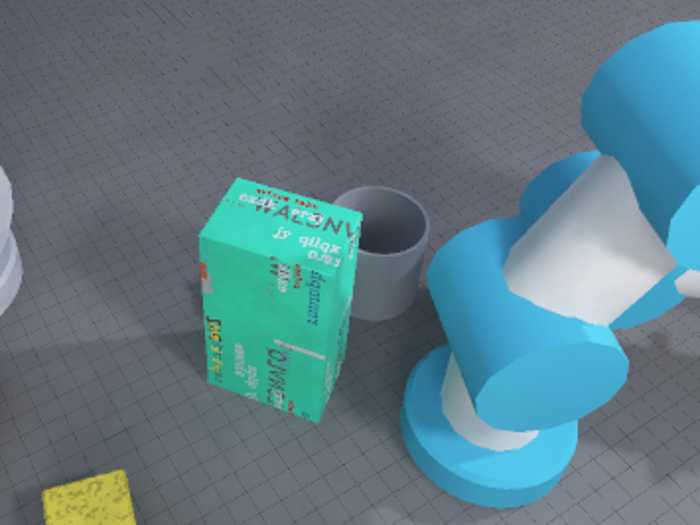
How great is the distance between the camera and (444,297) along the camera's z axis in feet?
1.796

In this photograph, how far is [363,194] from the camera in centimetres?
70.5

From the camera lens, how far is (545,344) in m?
0.483

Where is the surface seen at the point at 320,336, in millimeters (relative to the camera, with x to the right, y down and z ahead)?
(-21, 50, 558)

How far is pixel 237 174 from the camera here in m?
0.819

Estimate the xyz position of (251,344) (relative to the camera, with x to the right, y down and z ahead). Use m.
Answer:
(-0.072, 0.059, 0.592)

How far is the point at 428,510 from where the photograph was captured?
23.61 inches

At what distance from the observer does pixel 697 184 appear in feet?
1.326

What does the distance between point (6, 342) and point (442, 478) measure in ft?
1.189

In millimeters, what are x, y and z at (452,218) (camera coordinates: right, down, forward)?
(98, -44, 801)

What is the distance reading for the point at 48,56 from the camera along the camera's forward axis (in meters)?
0.938

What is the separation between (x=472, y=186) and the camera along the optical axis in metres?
0.834

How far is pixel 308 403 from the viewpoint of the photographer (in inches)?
24.44
